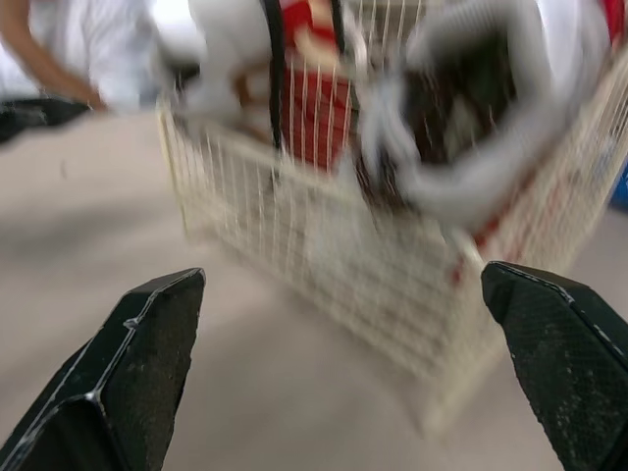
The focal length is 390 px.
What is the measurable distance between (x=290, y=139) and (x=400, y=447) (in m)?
0.207

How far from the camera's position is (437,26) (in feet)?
0.358

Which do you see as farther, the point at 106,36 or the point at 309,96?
the point at 106,36

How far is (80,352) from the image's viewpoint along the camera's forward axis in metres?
0.061

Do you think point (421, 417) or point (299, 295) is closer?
point (421, 417)

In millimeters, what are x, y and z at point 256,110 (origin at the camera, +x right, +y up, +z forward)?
(-37, 82, 246)

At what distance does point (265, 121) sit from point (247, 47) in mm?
54

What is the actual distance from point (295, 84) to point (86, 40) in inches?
29.36

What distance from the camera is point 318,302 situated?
0.863 ft

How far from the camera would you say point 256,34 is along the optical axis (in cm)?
20.8

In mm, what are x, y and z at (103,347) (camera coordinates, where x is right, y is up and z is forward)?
(-34, -18, 62)

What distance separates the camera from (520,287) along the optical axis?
83mm

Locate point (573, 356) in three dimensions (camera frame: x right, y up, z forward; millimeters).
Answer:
(46, -21, 67)

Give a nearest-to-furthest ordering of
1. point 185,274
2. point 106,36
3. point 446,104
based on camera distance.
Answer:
point 185,274 → point 446,104 → point 106,36

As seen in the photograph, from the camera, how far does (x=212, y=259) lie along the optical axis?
11.94 inches

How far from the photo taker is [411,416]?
19.4 centimetres

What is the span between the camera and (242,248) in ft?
1.047

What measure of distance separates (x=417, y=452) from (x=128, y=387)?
0.160 meters

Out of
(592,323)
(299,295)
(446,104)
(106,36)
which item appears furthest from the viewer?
(106,36)

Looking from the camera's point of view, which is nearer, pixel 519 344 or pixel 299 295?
pixel 519 344

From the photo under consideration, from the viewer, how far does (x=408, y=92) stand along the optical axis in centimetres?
12.4

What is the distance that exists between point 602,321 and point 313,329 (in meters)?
0.192

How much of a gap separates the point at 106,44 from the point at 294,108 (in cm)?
72.5
